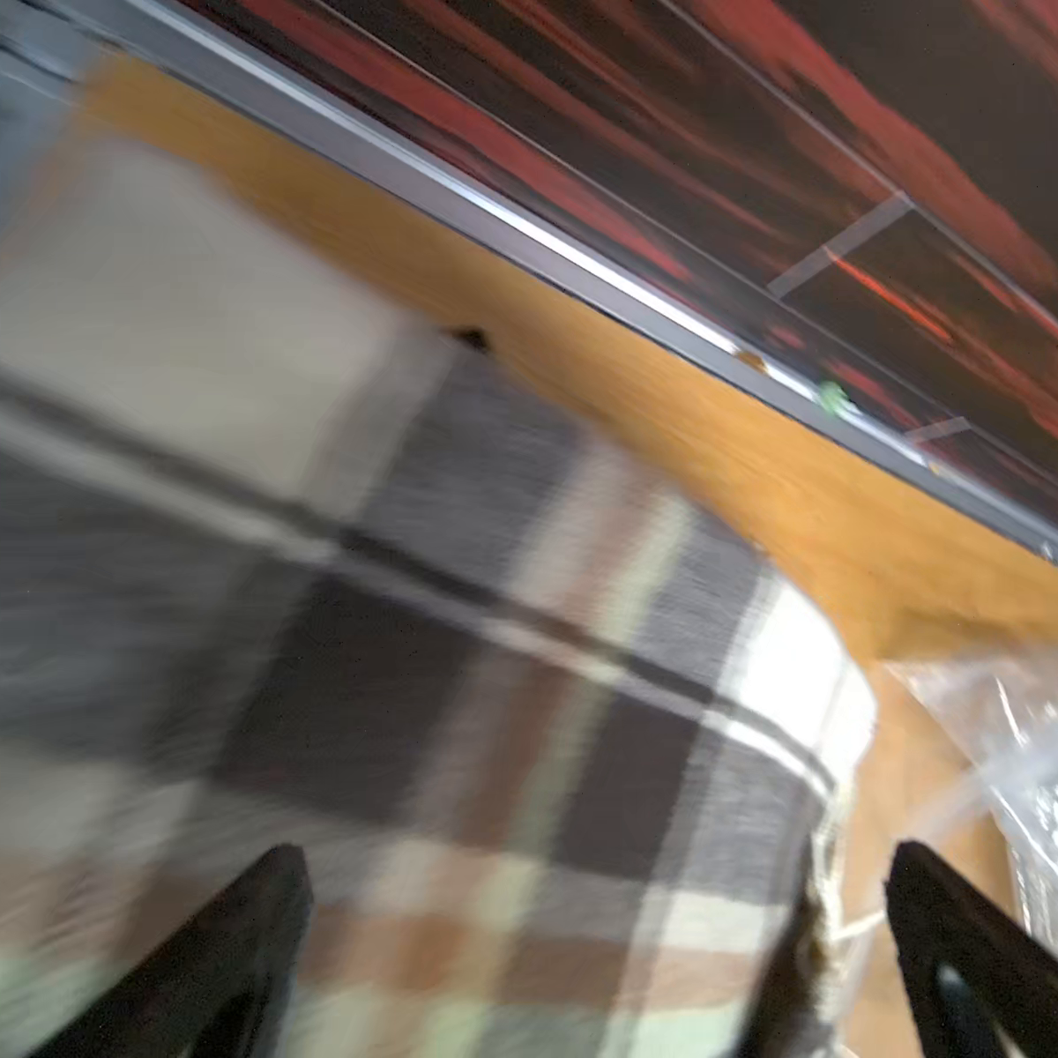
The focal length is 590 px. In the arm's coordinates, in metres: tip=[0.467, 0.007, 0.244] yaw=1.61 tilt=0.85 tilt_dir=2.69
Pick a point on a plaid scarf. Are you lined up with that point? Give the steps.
Plaid scarf: pixel (450, 695)
Where the gripper would land if it went straight down: (451, 800)
Gap right in the picture ≈ -0.003 m
Gap up in the picture ≈ 0.024 m
Picture right, in the arm's axes = (cos(yaw), sin(yaw)) = (cos(1.61), sin(1.61)) = (-0.039, 0.999)
Picture up, in the arm's axes = (-sin(yaw), cos(yaw)) = (-0.999, -0.039)
Move = gap right * picture right + gap up * picture up = -0.003 * (-0.039, 0.999) + 0.024 * (-0.999, -0.039) = (-0.024, -0.004) m
Target = tip + move = (0.467, 0.007) + (-0.024, -0.004) = (0.443, 0.003) m
Distance to move = sqrt((-0.024)^2 + (-0.004)^2) = 0.024 m
Lined up (within 0.02 m)? 0.024 >= 0.02, so no
